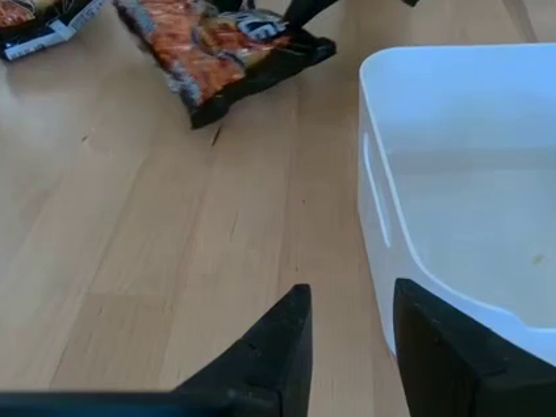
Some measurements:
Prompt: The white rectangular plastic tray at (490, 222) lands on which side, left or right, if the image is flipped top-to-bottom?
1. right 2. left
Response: 1. right

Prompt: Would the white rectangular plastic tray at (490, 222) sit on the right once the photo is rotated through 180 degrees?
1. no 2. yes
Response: 1. no

